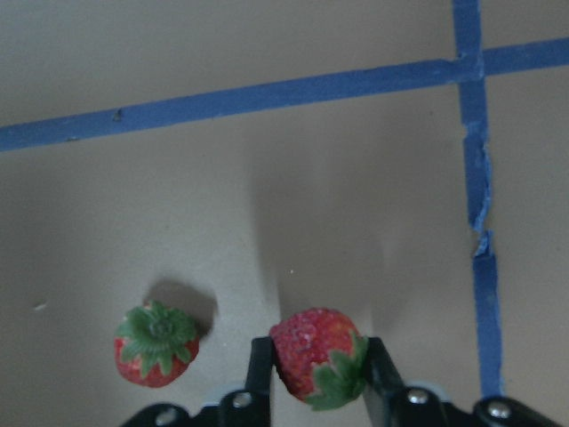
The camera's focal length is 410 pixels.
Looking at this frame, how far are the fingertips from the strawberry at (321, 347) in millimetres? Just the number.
28
